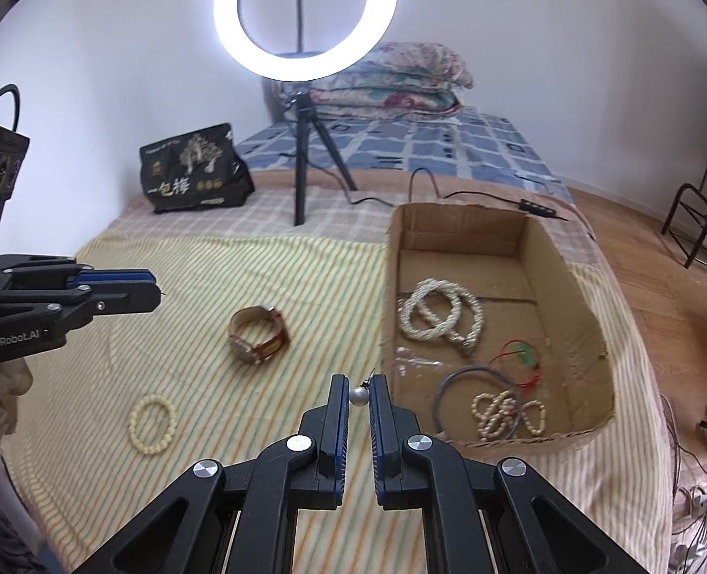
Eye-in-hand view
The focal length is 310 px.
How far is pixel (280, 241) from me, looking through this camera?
39 centimeters
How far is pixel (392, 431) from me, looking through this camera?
8 centimeters
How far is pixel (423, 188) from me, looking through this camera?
50 centimeters
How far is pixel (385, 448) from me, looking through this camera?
7 centimeters
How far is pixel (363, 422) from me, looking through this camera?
22 centimeters
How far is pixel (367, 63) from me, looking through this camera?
87 centimeters
